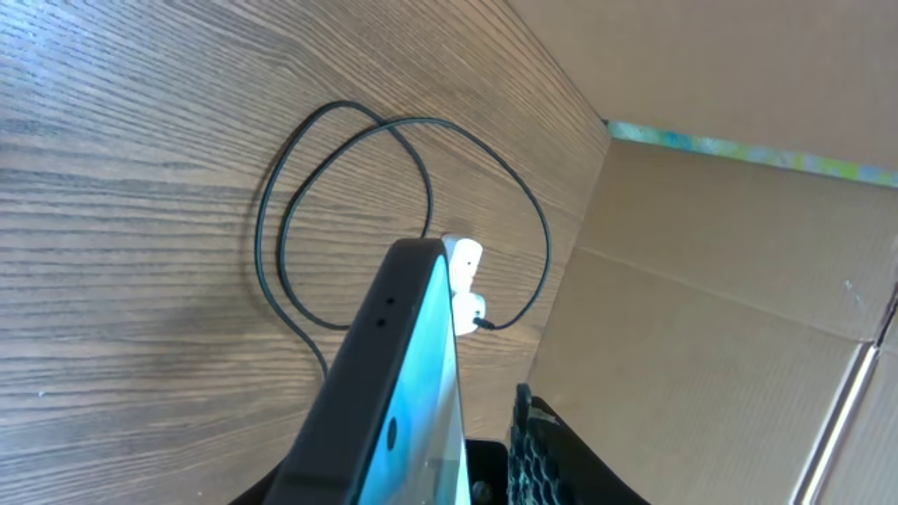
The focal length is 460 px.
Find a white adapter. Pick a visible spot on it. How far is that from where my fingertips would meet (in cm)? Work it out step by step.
Where the fingertips would meet: pixel (446, 414), depth ≈ 9.5 cm
White adapter: pixel (463, 247), depth ≈ 51.5 cm
Forward = object depth - fingertip depth = 51.5 - 9.5 = 42.0 cm
Right of the fingertips ≈ 1.6 cm
Down from the fingertips ≈ -4.0 cm
Total distance = sqrt(forward^2 + right^2 + down^2) = sqrt(42.0^2 + 1.6^2 + (-4.0)^2) = 42.2 cm
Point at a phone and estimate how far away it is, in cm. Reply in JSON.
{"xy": [379, 448], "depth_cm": 5.1}
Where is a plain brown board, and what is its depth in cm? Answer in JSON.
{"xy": [691, 380], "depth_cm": 72.8}
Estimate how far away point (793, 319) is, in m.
0.66
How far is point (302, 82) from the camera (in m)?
0.33
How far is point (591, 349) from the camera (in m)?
0.82
